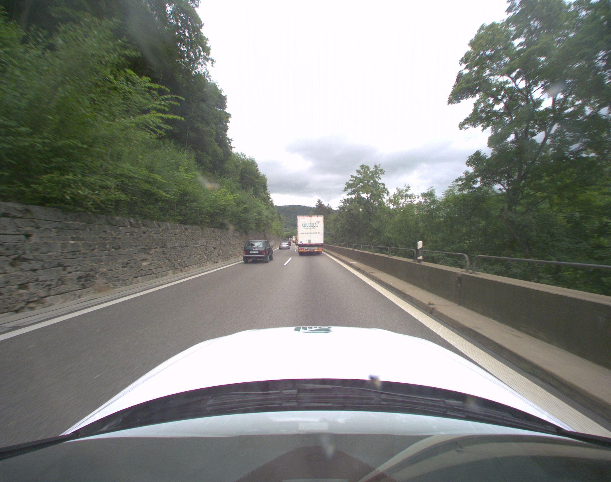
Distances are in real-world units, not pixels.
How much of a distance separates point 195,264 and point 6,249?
7543mm

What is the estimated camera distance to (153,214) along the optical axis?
9.99 m

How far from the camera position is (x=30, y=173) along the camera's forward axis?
561 cm

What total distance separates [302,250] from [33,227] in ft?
57.3

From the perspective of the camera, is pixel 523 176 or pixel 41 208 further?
pixel 523 176

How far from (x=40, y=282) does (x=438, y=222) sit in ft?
64.1

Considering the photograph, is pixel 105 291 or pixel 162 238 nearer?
pixel 105 291

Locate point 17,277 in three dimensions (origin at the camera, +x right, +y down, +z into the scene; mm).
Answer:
(-6264, 806, 4903)

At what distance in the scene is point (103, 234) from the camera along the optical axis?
23.8 ft

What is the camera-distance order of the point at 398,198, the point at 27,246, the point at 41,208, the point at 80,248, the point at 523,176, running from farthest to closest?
1. the point at 398,198
2. the point at 523,176
3. the point at 80,248
4. the point at 41,208
5. the point at 27,246

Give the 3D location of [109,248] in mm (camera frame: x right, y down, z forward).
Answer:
(-6399, 279, 7293)

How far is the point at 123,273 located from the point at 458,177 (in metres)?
13.9

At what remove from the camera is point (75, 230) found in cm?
643

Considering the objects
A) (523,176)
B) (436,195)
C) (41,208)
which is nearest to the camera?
(41,208)

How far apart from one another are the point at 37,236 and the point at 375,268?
11.2m

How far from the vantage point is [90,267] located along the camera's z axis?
21.4 feet

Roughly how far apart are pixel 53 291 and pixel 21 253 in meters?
1.03

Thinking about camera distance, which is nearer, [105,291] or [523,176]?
[105,291]

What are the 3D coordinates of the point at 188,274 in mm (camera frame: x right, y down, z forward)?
(-5618, 1610, 10575)

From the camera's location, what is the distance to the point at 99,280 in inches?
263

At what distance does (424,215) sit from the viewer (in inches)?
627

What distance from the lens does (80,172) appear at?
20.9 ft

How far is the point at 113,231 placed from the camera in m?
7.68
